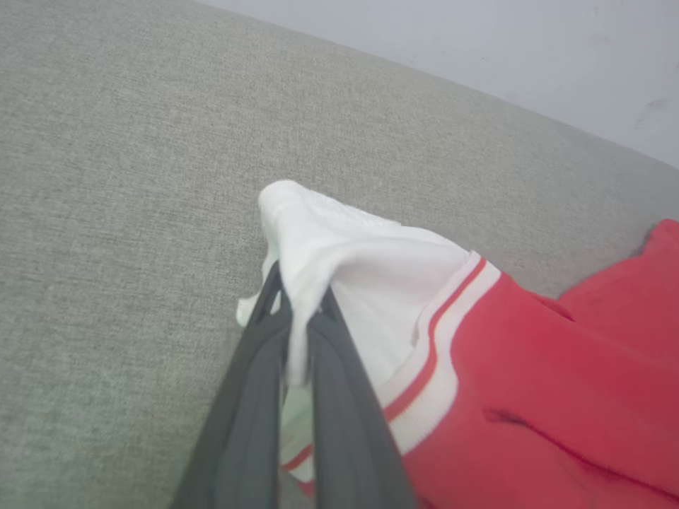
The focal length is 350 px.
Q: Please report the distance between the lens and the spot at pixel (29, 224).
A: The spot at pixel (29, 224) sits about 13.1 centimetres away.
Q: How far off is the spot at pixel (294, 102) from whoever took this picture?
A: 23.7 centimetres.
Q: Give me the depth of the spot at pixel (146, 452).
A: Roughly 11.2 centimetres.
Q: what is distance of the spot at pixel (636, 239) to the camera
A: Roughly 29.5 centimetres from the viewpoint.
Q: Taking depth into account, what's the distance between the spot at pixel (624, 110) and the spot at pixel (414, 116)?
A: Roughly 63.0 centimetres in a straight line.
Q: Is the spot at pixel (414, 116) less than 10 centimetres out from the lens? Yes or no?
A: no
